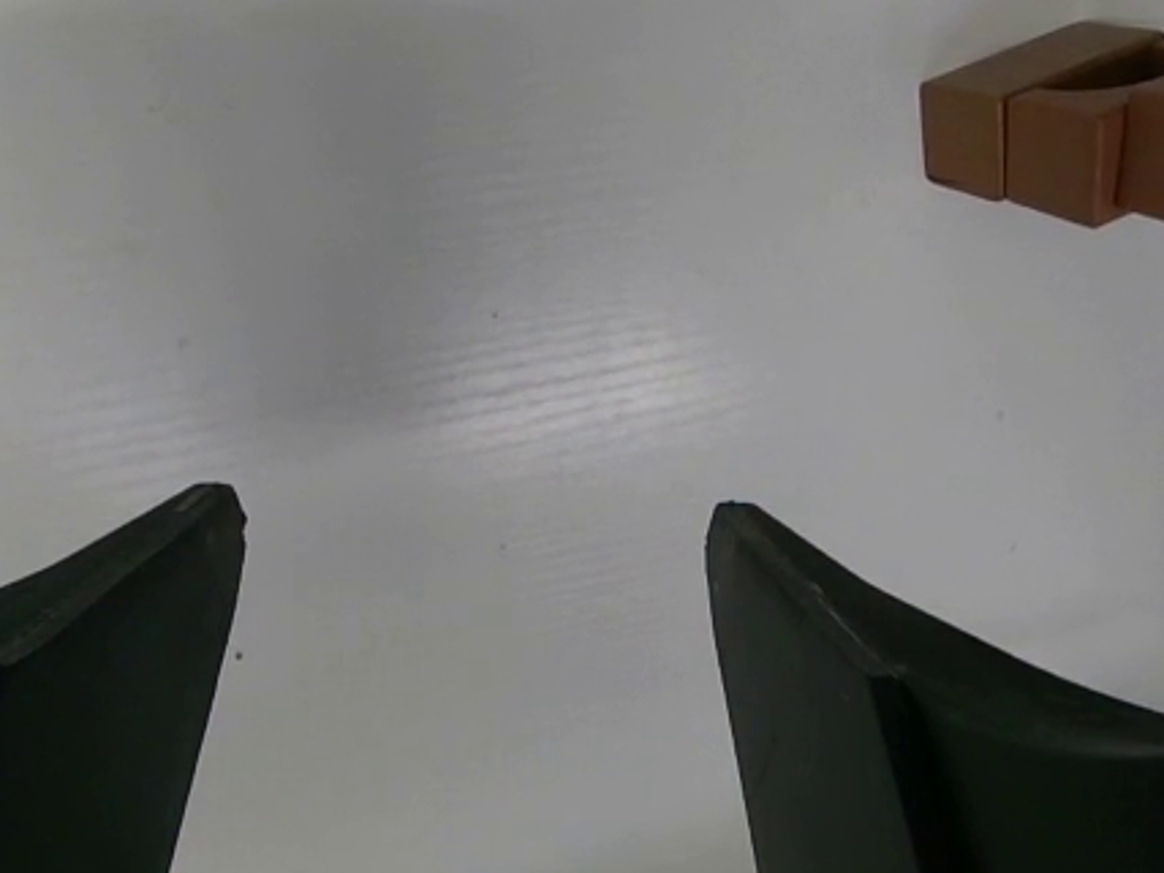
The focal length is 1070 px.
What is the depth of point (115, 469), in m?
0.26
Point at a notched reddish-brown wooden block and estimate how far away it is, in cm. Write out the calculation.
Position in the image: (966, 99)
Edges: (929, 176), (1080, 23)
Size in pixels = sqrt((1080 - 929)^2 + (176 - 23)^2) = 215 px
True size: about 6.3 cm
Distance from the camera = focal length * true size / size in pixels = 1070 * 6.3 / 215 = 31.4 cm
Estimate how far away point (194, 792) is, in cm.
30.3
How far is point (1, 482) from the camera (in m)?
0.25
